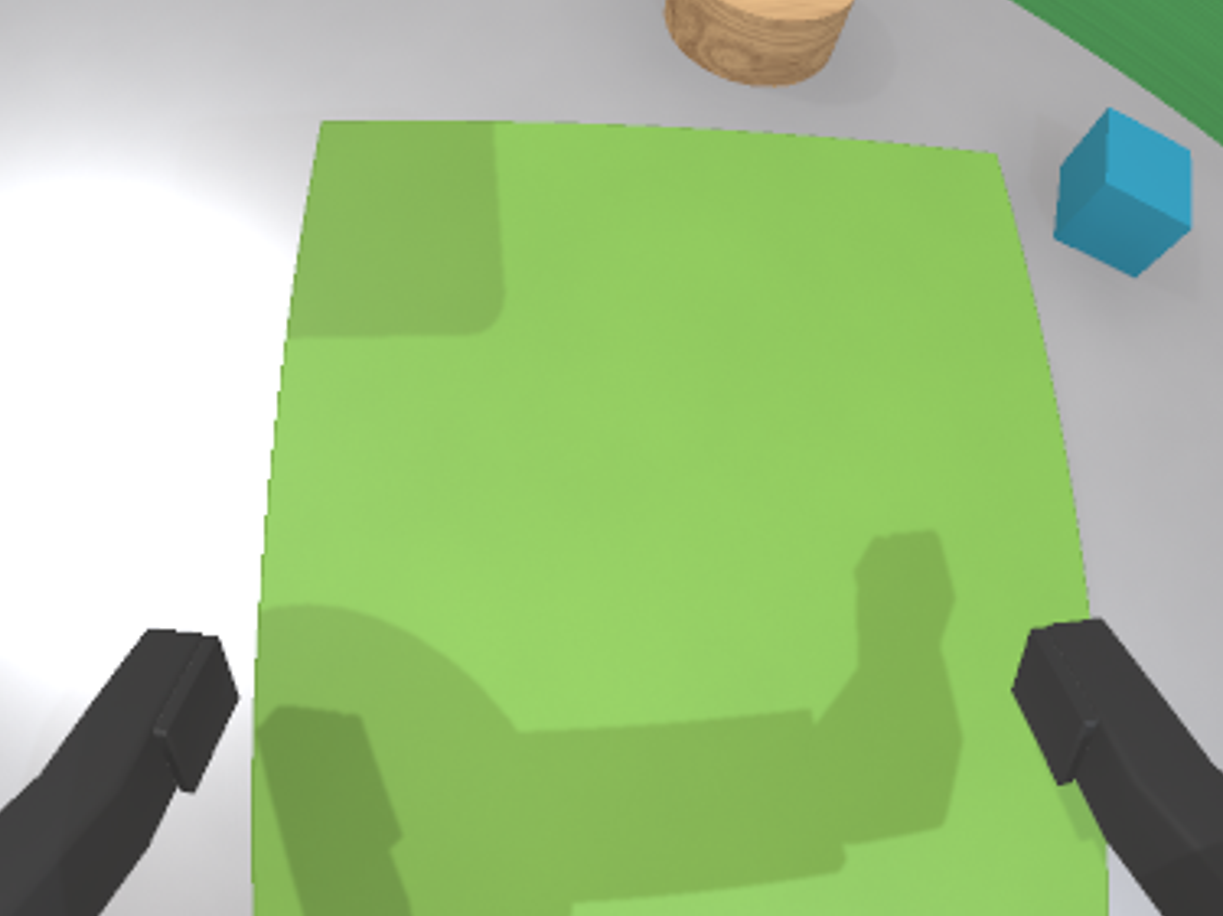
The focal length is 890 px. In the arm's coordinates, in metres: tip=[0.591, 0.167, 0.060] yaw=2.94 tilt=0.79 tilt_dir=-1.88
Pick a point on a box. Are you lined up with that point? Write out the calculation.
Box: at (660, 630)
Spot straight below the gripper: (608, 689)
Gap right in the picture ≈ 0.008 m
Gap up in the picture ≈ 0.009 m
Picture right, in the arm's axes = (cos(yaw), sin(yaw)) = (cos(2.94), sin(2.94)) = (-0.980, 0.200)
Picture up, in the arm's axes = (-sin(yaw), cos(yaw)) = (-0.200, -0.980)
Move = gap right × picture right + gap up × picture up = 0.008 × (-0.980, 0.200) + 0.009 × (-0.200, -0.980) = (-0.010, -0.007) m
Target = tip + move = (0.591, 0.167) + (-0.010, -0.007) = (0.581, 0.160) m
Distance to move = √((-0.010)² + (-0.007)²) = 0.012 m
Lined up (within 0.02 m)? 0.012 < 0.02, so yes
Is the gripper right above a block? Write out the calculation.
Block: at (1123, 193)
Spot straight below the gripper: (608, 689)
Gap right in the picture ≈ 0.150 m
Gap up in the picture ≈ 0.124 m
Picture right, in the arm's axes = (cos(yaw), sin(yaw)) = (cos(2.94), sin(2.94)) = (-0.980, 0.200)
Picture up, in the arm's axes = (-sin(yaw), cos(yaw)) = (-0.200, -0.980)
Move = gap right × picture right + gap up × picture up = 0.150 × (-0.980, 0.200) + 0.124 × (-0.200, -0.980) = (-0.172, -0.092) m
Target = tip + move = (0.591, 0.167) + (-0.172, -0.092) = (0.419, 0.075) m
Distance to move = √((-0.172)² + (-0.092)²) = 0.195 m
Lined up (within 0.02 m)? 0.195 ≥ 0.02, so no
